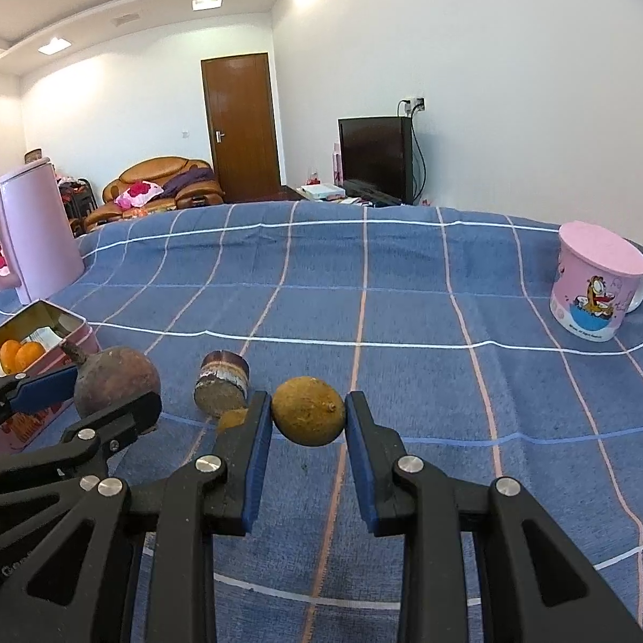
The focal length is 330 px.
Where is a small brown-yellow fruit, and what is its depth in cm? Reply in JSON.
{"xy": [308, 411], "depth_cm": 10.7}
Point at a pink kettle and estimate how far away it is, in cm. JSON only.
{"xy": [35, 235], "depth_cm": 36.2}
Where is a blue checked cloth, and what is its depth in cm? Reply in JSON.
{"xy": [418, 308], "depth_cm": 28.9}
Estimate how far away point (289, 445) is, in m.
0.18
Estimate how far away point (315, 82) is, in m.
2.43
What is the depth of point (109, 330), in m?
0.30
